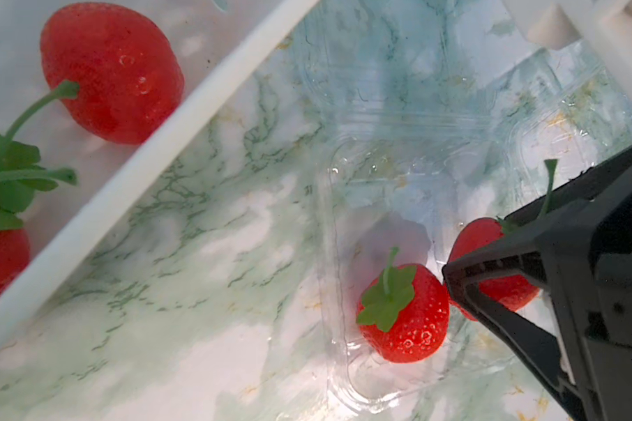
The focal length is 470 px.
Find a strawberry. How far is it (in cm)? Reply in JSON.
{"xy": [105, 47], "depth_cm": 14.1}
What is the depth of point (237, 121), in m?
0.188
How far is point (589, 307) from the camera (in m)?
0.118
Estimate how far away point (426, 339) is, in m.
0.194
